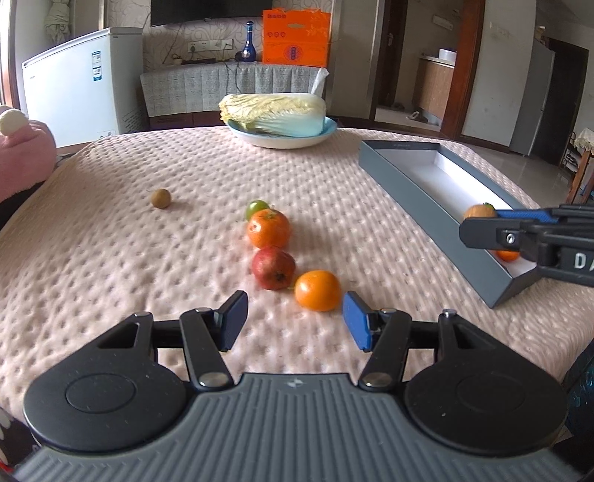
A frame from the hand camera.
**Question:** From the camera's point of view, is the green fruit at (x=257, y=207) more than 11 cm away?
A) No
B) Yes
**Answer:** B)

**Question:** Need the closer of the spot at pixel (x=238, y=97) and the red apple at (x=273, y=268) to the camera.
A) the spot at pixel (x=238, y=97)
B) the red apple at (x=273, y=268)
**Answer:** B)

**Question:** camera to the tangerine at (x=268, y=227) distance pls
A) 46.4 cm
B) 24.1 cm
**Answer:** B)

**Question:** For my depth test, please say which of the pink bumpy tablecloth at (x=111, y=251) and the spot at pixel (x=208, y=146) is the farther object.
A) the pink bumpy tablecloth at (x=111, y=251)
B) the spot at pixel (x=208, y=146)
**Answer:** B)

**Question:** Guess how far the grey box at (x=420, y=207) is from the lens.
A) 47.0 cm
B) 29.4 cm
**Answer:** B)

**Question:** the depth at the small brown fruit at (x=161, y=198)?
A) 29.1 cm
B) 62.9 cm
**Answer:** A)

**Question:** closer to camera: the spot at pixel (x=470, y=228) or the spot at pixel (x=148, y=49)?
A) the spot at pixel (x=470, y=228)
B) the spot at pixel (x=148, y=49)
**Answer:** A)

